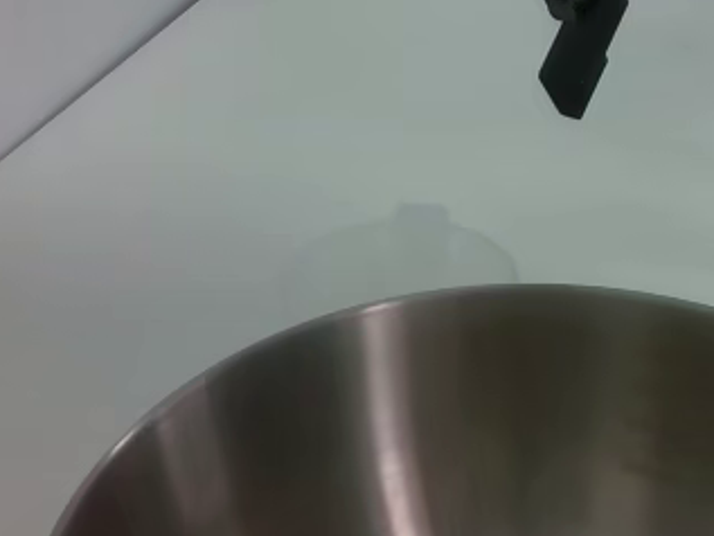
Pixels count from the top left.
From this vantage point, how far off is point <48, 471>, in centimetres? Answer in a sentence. The range from the camera to point <48, 471> is 46.6 cm.
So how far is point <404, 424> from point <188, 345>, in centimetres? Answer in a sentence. Measured in 3D, the distance from point <404, 424> to point <188, 345> is 14.7 cm.
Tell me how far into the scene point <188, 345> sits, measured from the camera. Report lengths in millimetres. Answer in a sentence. From the viewpoint of this photo, point <188, 345> is 521 mm away.
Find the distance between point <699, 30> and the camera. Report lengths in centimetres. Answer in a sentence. From where the picture was taken, point <699, 30> is about 73.8 cm away.
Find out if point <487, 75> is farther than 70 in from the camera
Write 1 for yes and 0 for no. 0
